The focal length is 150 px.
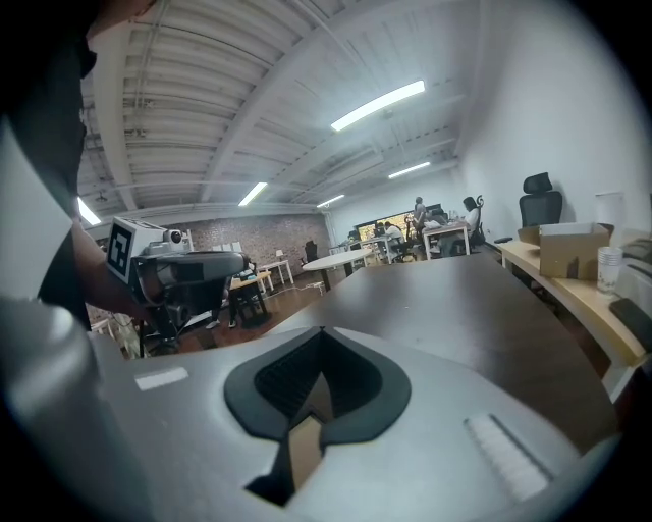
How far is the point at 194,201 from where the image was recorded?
3.08 meters

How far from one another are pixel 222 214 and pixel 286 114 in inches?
120.42

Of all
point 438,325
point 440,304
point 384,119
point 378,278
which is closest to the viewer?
point 438,325

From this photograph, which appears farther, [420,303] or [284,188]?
[284,188]

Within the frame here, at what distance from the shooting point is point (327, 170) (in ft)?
13.25

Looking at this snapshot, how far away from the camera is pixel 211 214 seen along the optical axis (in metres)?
3.43

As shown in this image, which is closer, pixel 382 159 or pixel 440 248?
pixel 440 248

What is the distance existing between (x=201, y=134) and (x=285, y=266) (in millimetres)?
4107

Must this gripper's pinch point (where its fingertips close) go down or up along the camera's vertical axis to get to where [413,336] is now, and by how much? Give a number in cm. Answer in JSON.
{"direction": "down", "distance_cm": 12.3}

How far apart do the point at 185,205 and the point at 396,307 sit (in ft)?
13.94

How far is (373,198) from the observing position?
5.13 meters

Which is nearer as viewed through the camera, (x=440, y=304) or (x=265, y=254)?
(x=440, y=304)

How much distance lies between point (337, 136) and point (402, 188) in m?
3.19

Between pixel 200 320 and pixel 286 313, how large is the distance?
70.35 inches

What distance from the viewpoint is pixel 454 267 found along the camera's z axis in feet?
1.85

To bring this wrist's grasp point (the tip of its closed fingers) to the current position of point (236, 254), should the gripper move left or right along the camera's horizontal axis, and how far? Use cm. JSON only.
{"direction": "left", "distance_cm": 9.0}

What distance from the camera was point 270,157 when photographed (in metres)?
2.75

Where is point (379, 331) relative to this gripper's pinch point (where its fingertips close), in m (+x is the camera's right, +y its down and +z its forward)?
(0.142, 0.130, 0.235)

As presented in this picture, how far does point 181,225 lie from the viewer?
290.9 centimetres

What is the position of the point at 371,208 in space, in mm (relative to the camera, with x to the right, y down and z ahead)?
(1698, -1733, 5261)

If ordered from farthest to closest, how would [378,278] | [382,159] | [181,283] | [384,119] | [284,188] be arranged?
1. [284,188]
2. [382,159]
3. [384,119]
4. [378,278]
5. [181,283]

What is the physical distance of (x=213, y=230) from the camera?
3.51 meters

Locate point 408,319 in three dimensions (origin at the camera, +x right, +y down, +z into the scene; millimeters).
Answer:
(218, 163, 355)

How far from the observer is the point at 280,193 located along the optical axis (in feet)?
14.81

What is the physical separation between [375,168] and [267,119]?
331.2 cm

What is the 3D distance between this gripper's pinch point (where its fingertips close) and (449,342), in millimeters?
311

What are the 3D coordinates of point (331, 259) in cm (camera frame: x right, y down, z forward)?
(10.2, 3.6, 205.8)
